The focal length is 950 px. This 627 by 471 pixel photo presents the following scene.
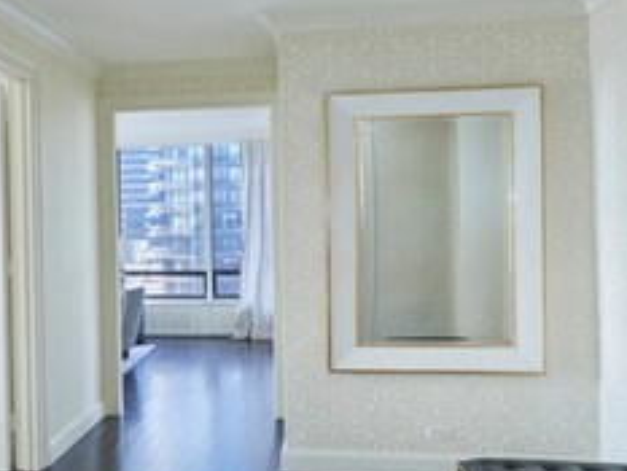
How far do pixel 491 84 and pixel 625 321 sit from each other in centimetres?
138

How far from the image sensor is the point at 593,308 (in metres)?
5.03

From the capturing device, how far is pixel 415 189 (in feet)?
16.7

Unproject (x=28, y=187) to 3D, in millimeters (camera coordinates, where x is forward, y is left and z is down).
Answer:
(4871, 1492, -254)

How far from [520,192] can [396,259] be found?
691 mm

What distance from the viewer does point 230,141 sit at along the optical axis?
11296 mm

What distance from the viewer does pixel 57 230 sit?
210 inches

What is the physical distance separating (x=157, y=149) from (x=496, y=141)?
7327mm

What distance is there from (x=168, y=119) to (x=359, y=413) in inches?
175

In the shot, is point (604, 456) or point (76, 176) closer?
point (604, 456)

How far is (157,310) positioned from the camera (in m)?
11.6

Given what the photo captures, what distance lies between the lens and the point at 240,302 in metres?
11.4

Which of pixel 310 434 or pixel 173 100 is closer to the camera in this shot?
pixel 310 434

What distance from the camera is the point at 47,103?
17.0ft

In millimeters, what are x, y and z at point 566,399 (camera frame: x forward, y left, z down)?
(5030, -1274, 855)

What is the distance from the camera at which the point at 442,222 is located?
5.09m

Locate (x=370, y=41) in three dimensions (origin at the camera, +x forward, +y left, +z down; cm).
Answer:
(512, -26, -97)

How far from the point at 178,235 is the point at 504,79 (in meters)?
7.18

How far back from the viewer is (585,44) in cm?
507

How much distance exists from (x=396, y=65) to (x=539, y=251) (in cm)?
119
